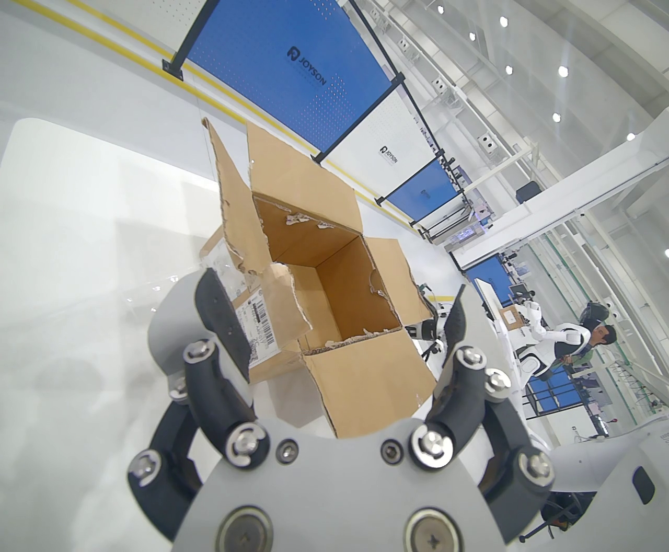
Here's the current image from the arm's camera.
i need the depth for point (372,413) The camera is 0.29 m from point (372,413).
Find the distance between point (364,78) and the camera. Estimated at 2.08 m.
Find the depth of point (418,73). Approximately 5.28 m.
How far does point (598,319) lie from the point of view of this shot? Approximately 2.11 m.
Please estimate how far point (598,319) lies from point (364,78). Straight line: 2.99 m.
Please compare point (203,115) and point (454,180) and say which is nearer to the camera. Point (203,115) sits closer.
Give the depth of point (209,156) relative to the camera. Depth: 1.51 m.
